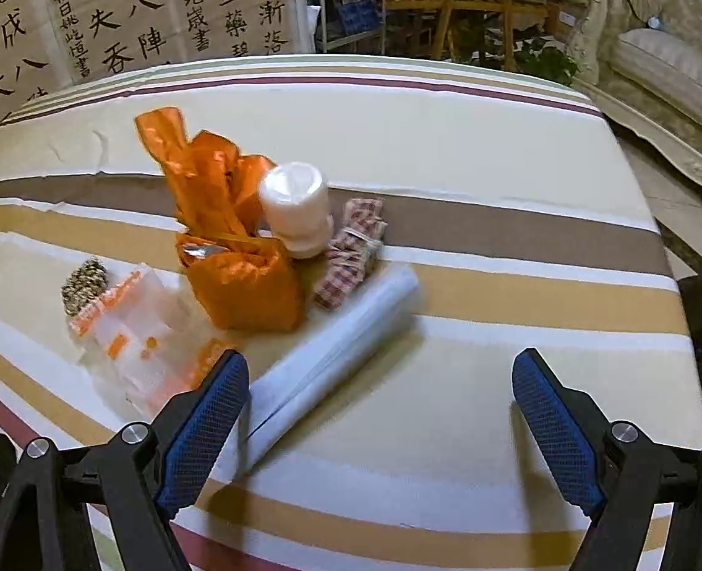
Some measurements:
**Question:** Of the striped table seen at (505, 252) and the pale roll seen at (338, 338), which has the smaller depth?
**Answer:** The pale roll.

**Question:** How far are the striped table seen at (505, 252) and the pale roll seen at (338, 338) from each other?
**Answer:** 81 millimetres.

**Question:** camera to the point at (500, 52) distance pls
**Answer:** 1037 millimetres.

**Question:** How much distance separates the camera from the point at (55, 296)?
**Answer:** 158 millimetres.

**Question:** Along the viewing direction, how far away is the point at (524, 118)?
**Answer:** 213 millimetres.

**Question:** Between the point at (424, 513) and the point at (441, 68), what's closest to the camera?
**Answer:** The point at (424, 513).

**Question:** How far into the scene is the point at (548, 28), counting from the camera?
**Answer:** 1859 millimetres.

